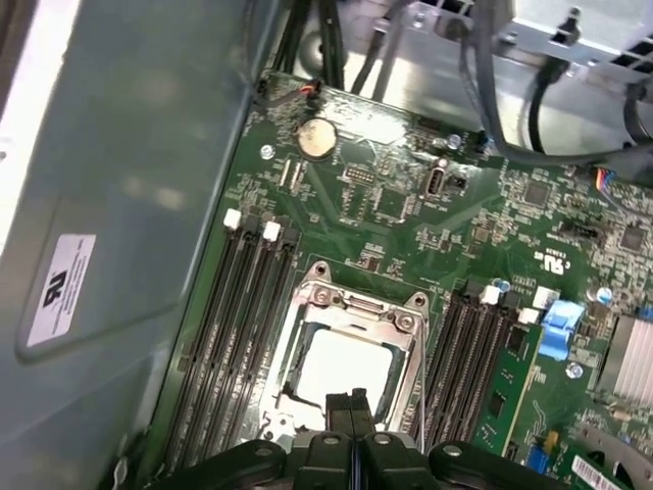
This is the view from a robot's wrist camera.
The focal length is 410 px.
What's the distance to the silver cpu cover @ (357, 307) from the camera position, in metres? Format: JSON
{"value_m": 0.213}
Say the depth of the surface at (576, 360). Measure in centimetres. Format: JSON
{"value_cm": 21.9}
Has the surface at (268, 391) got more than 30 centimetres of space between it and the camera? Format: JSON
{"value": false}
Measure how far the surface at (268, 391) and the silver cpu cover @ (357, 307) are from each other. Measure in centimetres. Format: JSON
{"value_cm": 6.6}
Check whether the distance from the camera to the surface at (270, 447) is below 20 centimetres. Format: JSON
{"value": true}
